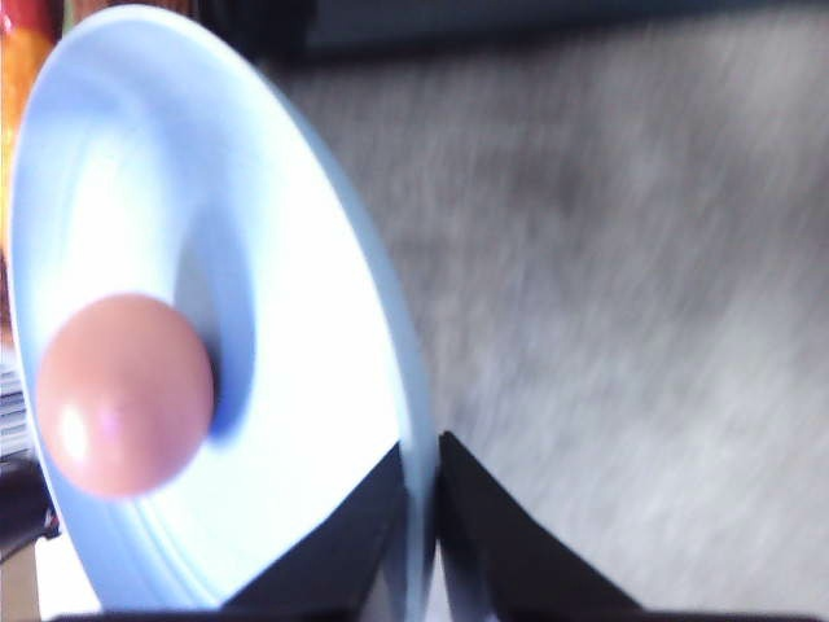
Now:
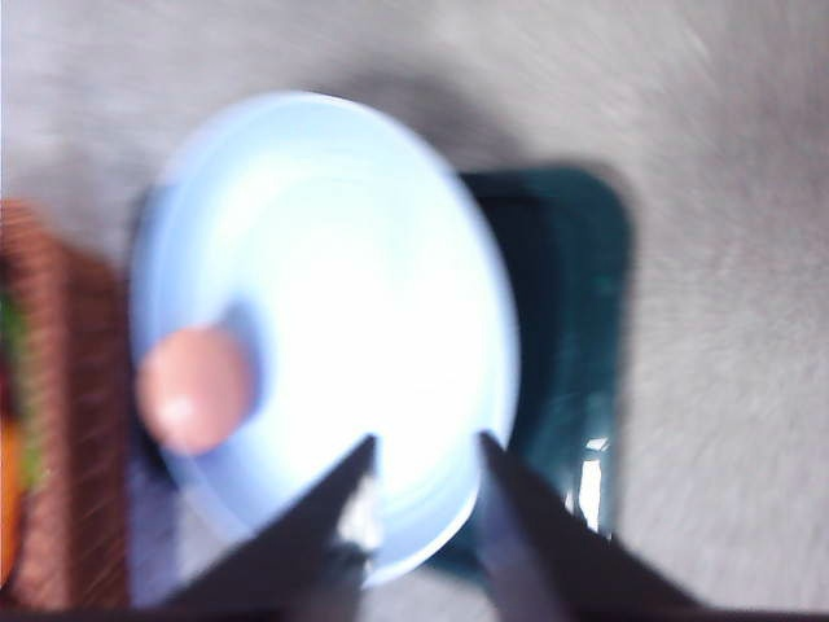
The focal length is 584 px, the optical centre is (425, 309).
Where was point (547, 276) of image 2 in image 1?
out of view
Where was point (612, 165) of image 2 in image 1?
out of view
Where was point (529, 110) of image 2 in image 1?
out of view
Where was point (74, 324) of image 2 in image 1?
out of view
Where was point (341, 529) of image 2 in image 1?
on the gripper
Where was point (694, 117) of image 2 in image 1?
out of view
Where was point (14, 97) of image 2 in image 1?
out of view
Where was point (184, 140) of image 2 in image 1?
out of view
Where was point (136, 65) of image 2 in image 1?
out of view
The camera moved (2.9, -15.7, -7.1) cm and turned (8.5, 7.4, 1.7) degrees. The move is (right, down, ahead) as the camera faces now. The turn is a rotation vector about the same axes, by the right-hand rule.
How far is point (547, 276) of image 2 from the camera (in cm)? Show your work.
In image 1: out of view, so can't triangulate
Estimated depth ≈ 20.7 cm
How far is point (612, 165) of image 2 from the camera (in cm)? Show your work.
In image 1: out of view, so can't triangulate
Estimated depth ≈ 19.7 cm
